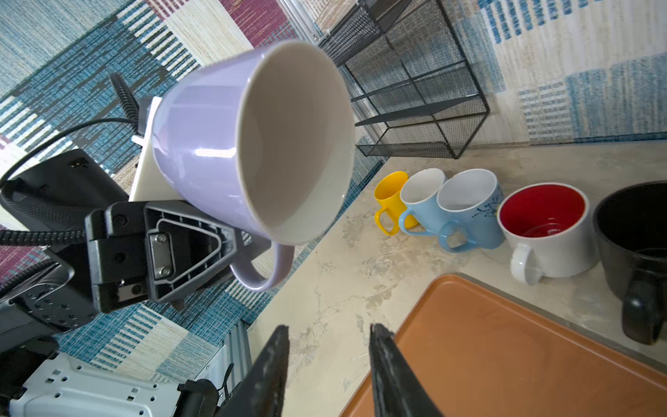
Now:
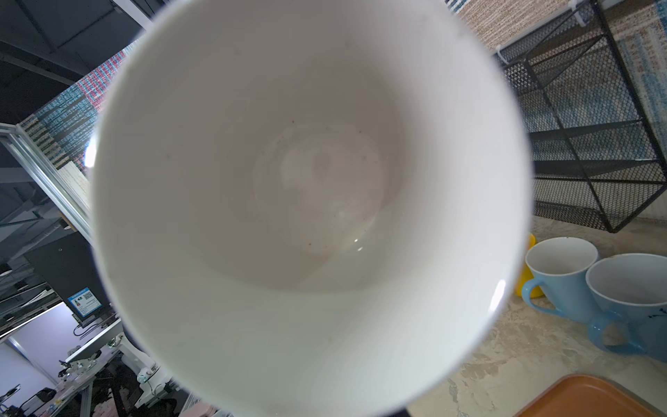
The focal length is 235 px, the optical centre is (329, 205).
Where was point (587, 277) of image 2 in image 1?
[438, 197]
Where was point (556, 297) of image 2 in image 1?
[423, 221]
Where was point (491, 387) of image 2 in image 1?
[387, 309]
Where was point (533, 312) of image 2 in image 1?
[414, 239]
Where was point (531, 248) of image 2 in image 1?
[404, 184]
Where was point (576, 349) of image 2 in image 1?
[440, 257]
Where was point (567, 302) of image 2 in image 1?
[431, 222]
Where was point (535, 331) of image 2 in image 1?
[415, 253]
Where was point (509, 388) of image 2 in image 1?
[398, 305]
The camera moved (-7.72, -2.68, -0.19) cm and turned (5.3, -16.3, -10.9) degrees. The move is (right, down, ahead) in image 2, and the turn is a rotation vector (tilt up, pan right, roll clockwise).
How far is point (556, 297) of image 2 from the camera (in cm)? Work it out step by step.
Match in image 1: (423, 221)
Lens distortion: small
Corrected for the turn = (423, 221) rotated by (-5.3, 16.3, 10.9) degrees = (507, 276)
Disparity in x = 507 − 556 = -49 px
Pixels from centre = 507 − 329 = 178 px
Depth = (focal length × move right − pixels from centre × move ahead) ÷ disparity = (235 × (-7.72) − 178 × (-0.19)) ÷ (-49) = (-1814.2 − (-33.82)) ÷ (-49) = -1780.38 ÷ (-49) = 36.3 cm
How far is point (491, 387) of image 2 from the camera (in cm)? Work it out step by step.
Match in image 1: (387, 309)
Lens distortion: small, but non-square pixels can throw off triangulation
Depth by eye ≈ 36.8 cm
